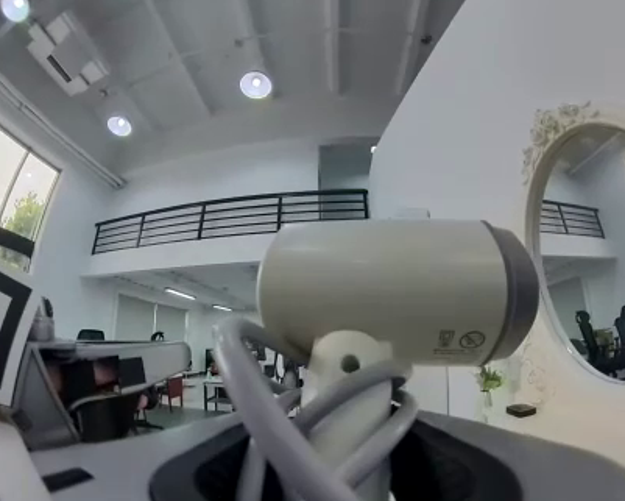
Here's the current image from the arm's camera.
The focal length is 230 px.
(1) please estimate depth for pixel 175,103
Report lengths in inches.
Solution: 178.8 in
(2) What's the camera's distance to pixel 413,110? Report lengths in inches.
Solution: 61.0 in
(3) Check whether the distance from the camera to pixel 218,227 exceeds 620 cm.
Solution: No
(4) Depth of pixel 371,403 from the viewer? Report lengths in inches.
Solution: 2.8 in
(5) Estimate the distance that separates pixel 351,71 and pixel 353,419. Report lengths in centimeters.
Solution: 554.0 cm
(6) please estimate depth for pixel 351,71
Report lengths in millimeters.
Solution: 4175 mm
